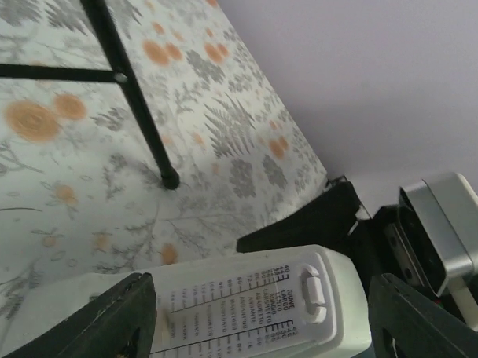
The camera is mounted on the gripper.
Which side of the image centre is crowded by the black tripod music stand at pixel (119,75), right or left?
left
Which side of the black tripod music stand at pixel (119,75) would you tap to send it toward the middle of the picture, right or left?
left
